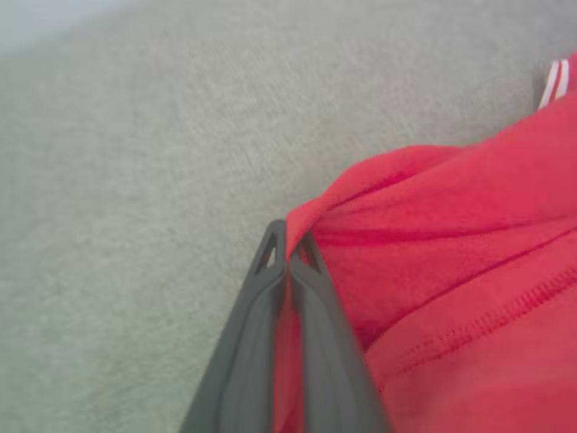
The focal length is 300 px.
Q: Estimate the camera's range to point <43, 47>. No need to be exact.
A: Close to 22 cm.
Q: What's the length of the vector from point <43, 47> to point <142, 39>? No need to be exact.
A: Just about 8 cm.
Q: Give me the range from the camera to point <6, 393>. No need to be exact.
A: 14 cm or so.
